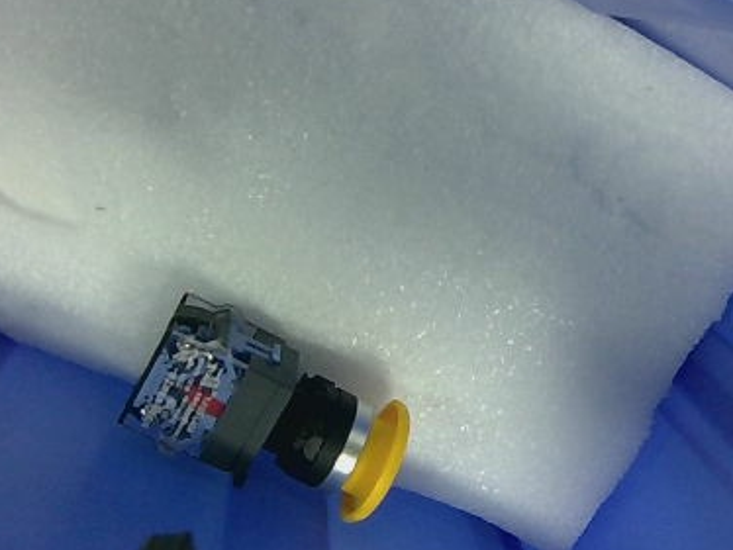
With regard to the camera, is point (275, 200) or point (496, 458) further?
point (496, 458)

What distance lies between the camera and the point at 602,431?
0.306 metres

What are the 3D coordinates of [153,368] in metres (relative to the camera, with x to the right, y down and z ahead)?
(-0.058, 0.025, 0.251)

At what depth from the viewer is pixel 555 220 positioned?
0.281 meters

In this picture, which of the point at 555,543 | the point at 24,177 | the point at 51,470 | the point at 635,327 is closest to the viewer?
the point at 51,470

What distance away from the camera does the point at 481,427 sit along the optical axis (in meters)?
0.302

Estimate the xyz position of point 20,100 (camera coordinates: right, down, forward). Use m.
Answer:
(-0.097, -0.049, 0.255)

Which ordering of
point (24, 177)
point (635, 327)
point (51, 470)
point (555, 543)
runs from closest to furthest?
point (51, 470) → point (24, 177) → point (635, 327) → point (555, 543)

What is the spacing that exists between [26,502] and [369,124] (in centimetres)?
13.5

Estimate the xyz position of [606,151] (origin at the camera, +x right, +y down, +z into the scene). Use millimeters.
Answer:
(74, -38, 275)

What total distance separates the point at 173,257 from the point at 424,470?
0.109 meters

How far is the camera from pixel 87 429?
0.850 ft

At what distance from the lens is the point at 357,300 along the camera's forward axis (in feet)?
0.930

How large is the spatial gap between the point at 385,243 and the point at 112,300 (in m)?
0.084

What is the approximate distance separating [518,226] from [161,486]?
0.129 metres

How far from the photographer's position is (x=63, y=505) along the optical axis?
229 mm

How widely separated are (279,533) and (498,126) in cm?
13.5

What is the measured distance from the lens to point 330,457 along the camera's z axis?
0.264 meters

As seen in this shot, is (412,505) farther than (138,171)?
Yes

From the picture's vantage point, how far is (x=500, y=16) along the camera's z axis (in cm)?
25.8

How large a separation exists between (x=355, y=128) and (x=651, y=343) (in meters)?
0.122

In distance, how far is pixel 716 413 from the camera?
0.937ft

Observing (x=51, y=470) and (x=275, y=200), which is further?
(x=275, y=200)
